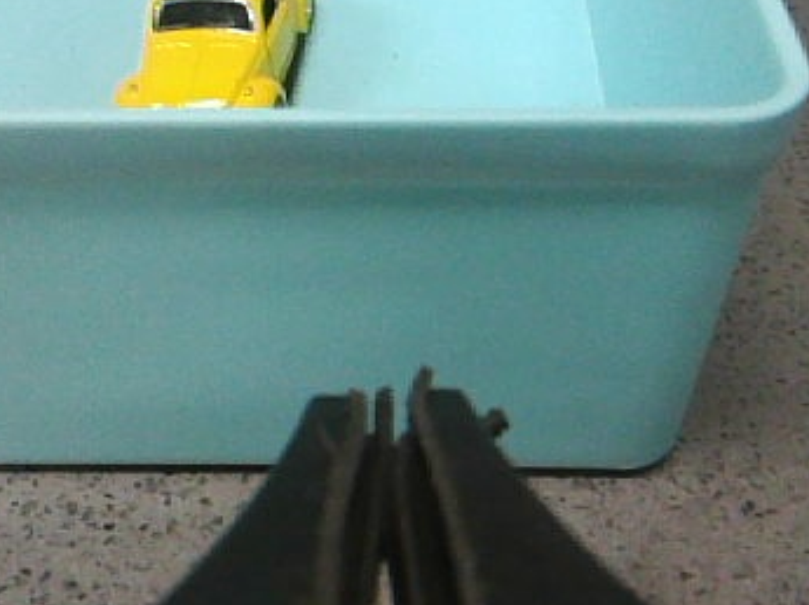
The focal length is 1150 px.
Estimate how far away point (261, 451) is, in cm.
24.9
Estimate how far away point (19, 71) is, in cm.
37.9
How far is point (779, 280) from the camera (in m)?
0.29
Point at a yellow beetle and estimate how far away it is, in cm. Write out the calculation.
Position in the image: (233, 5)
Edges: (150, 7), (293, 53)
Span in the image = sqrt((293 - 150)^2 + (53 - 7)^2) = 150 px
Physical span: about 4.6 cm
Depth = focal length * physical span / span in the image = 1150 * 4.6 / 150 = 35.3 cm
